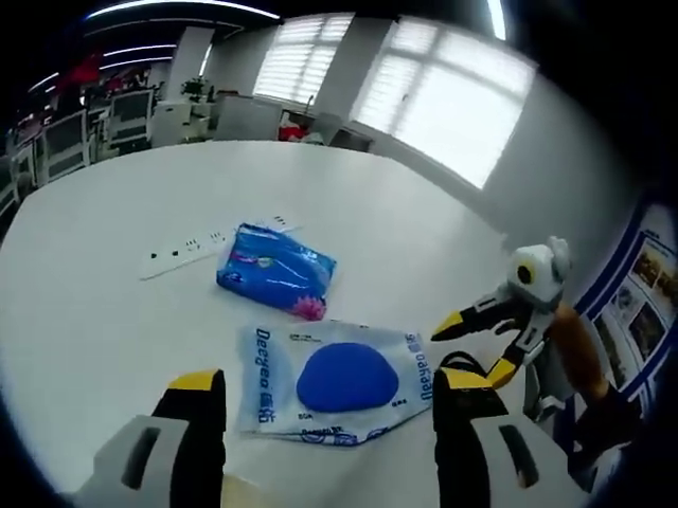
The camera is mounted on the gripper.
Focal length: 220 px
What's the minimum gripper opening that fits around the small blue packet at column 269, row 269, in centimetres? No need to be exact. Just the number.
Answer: 8
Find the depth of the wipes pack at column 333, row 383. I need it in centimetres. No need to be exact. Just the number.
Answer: 20
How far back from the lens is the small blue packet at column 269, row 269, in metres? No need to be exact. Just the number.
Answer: 0.25
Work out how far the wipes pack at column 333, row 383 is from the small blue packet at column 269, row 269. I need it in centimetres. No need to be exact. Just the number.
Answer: 14
